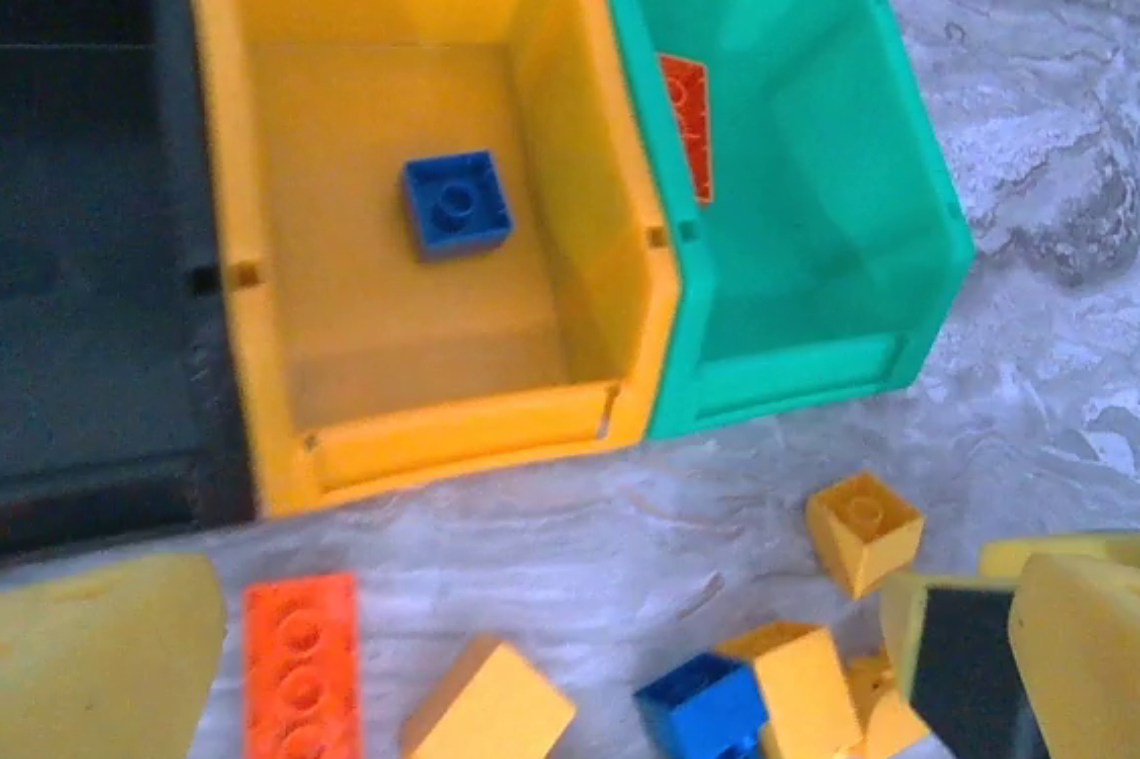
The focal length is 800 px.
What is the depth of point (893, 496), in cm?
31.2
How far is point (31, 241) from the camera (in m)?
0.246
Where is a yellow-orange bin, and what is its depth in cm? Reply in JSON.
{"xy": [389, 25], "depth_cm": 29.3}
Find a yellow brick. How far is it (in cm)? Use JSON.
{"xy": [794, 662], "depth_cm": 26.6}
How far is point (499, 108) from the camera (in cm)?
31.6
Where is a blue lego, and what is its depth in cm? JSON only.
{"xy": [454, 193], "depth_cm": 28.1}
